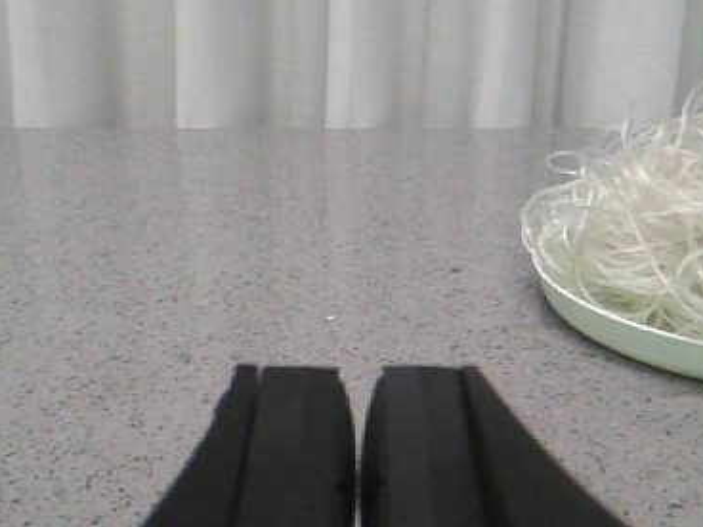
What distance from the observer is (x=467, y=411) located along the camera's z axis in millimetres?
107

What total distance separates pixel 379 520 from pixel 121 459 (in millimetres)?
245

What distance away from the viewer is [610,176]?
40.1 centimetres

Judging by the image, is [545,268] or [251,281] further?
[251,281]

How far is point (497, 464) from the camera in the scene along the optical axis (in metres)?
0.092

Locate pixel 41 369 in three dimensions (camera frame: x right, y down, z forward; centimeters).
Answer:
(-12.3, 4.2, 37.8)

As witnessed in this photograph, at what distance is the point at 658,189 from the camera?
37.7 cm

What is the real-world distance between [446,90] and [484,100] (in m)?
0.035

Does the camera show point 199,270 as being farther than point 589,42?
No

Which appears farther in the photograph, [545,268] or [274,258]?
[274,258]

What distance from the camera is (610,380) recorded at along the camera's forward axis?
0.370 metres

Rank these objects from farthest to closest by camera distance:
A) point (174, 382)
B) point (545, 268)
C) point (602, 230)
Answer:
1. point (545, 268)
2. point (602, 230)
3. point (174, 382)

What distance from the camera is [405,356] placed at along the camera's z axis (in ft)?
1.287

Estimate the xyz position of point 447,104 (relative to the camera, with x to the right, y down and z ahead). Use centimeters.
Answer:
(8.5, -14.1, 81.8)

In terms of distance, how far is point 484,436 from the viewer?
98mm

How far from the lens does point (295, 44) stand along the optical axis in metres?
0.792

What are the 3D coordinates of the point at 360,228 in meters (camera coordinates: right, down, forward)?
(0.005, -0.021, 0.548)

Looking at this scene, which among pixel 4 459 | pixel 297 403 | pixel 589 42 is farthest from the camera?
pixel 589 42

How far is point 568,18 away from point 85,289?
53.3 cm

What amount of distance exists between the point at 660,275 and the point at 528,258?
136 mm

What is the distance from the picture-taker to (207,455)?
0.312 ft

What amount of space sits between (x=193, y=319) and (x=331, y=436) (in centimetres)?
32.9

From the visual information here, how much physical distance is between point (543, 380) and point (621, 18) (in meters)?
0.519
